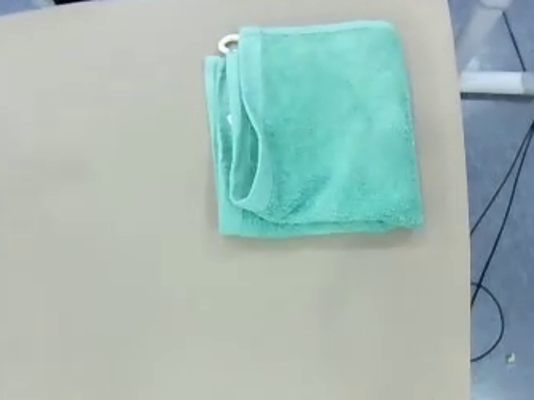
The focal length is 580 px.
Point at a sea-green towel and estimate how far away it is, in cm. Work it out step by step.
Position in the image: (310, 101)
Opposite edges: (212, 139), (410, 119)
Span in the image = sqrt((410 - 212)**2 + (139 - 119)**2) = 199 px
Physical span ~ 17.4 cm
Distance = focal length * physical span / span in the image = 580 * 17.4 / 199 = 50.7 cm
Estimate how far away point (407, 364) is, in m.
0.482
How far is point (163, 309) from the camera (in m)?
0.507
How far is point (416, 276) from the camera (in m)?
0.486
